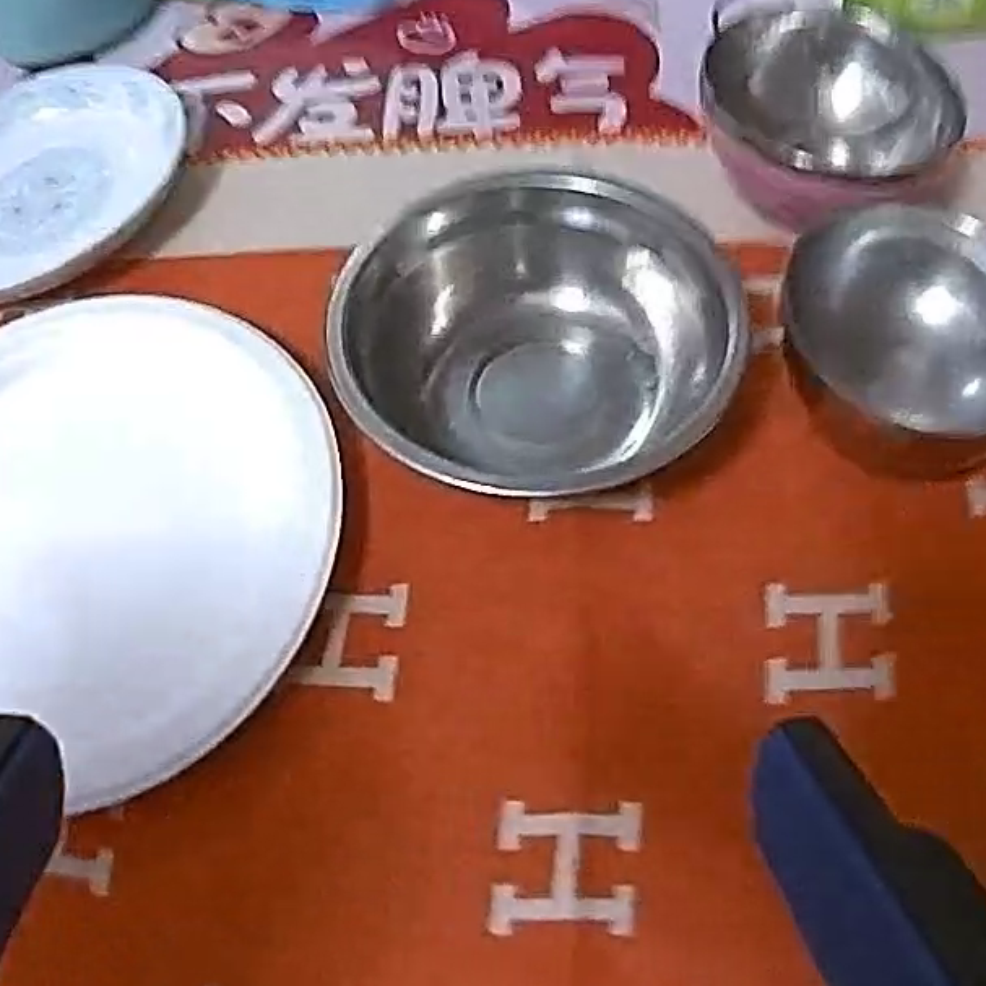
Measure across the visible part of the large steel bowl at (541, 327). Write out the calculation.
Real size: about 15.1 cm
Edge pixels: (325, 333), (748, 333)
Size in the image = 748 - 325 = 423 px
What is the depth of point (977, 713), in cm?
29.5
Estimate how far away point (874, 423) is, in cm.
30.6
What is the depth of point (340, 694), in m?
0.333
